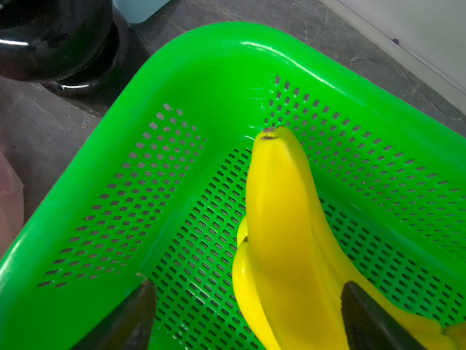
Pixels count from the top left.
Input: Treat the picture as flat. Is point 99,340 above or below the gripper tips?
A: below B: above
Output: A
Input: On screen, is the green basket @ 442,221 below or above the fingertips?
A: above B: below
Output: A
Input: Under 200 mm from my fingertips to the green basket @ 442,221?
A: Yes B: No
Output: A
